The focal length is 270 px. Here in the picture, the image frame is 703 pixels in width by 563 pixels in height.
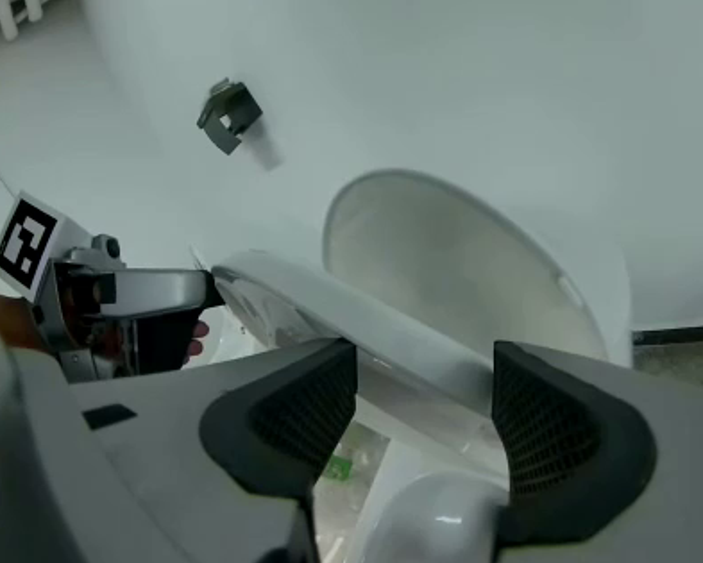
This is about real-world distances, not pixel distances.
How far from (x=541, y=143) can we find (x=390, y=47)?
0.996 feet

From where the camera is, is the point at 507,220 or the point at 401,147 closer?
the point at 507,220

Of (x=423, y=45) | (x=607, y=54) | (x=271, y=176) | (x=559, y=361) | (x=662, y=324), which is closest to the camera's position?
(x=559, y=361)

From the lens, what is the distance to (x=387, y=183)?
212 mm

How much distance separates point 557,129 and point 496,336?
33.0 centimetres

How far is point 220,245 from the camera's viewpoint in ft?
5.336

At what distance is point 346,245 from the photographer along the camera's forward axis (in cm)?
30.2

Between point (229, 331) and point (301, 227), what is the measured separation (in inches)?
26.49

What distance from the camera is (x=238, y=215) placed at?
116.5cm

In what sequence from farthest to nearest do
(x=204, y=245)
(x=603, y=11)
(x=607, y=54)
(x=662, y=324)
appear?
(x=204, y=245) → (x=662, y=324) → (x=607, y=54) → (x=603, y=11)

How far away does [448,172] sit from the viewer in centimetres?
46.5

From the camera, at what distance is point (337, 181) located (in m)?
0.666

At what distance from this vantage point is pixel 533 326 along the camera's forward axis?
0.654 ft

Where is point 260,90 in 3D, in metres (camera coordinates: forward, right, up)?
(0.578, -0.256, 0.458)

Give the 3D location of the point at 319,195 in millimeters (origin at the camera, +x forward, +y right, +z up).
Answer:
(750, -97, 237)

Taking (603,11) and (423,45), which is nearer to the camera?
(603,11)

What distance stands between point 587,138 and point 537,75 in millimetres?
127

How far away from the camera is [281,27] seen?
16.18 inches

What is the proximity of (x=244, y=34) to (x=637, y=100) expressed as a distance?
0.798 meters

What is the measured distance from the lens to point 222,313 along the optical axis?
1328 millimetres

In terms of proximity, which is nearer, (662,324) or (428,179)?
(428,179)

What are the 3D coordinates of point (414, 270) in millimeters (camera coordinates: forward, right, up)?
(255, 59, 9)

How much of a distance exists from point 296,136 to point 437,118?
15.27 inches
